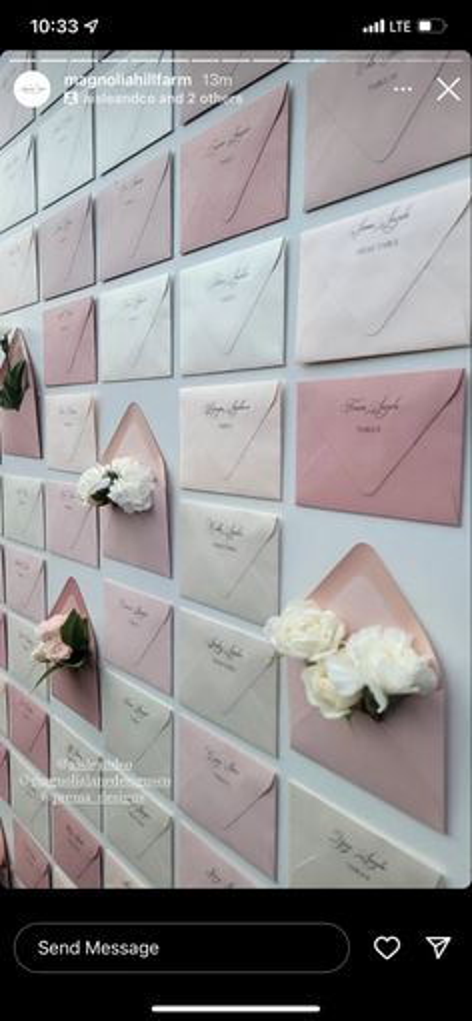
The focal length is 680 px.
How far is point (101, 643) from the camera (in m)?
0.850
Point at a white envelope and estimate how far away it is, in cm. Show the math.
Position in the image: (229, 679)
Edge pixels: (181, 611), (277, 749)
Apparent size = √((277 - 181)² + (749 - 611)²) = 168 px
Physical size ≈ 16.3 cm
Distance from the camera = focal length · physical size / apparent size = 680 · 16.3 / 168 = 66.0 cm
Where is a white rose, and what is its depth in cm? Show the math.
Position in the image: (387, 665)
Edge pixels: (347, 645), (435, 687)
Apparent size = √((435 - 347)² + (687 - 645)²) = 98 px
Physical size ≈ 6.8 cm
Distance from the camera = focal length · physical size / apparent size = 680 · 6.8 / 98 = 47.2 cm
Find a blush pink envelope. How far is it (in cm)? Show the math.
Position in the image: (409, 725)
Edge pixels: (347, 555), (405, 811)
Apparent size = √((405 - 347)² + (811 - 555)²) = 262 px
Physical size ≈ 20.2 cm
Distance from the camera = focal length · physical size / apparent size = 680 · 20.2 / 262 = 52.4 cm
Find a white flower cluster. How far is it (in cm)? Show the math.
Position in the image: (349, 661)
Edge pixels: (265, 629), (429, 691)
Apparent size = √((429 - 265)² + (691 - 629)²) = 175 px
Physical size ≈ 12.7 cm
Distance from the camera = focal length · physical size / apparent size = 680 · 12.7 / 175 = 49.3 cm
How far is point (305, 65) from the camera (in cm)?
53.2
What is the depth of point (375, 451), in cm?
51.0
